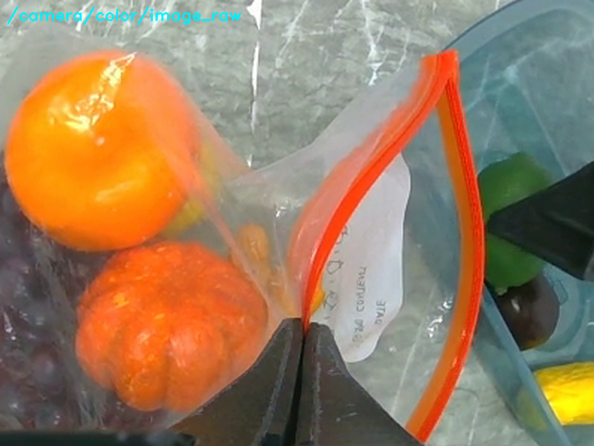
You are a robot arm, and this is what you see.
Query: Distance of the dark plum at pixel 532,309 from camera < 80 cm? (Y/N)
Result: Y
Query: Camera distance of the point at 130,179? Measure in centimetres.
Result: About 25.2 cm.
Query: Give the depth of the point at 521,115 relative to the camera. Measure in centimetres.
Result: Somewhere near 49.6 cm.
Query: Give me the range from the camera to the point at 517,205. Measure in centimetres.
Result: 34.7 cm, roughly.
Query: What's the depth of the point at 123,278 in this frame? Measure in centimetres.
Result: Looks like 25.6 cm.
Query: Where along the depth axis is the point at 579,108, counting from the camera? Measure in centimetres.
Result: Depth: 51.5 cm.
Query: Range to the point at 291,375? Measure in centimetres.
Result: Roughly 10.5 cm.
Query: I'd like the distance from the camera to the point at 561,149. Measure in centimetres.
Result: The depth is 50.2 cm.
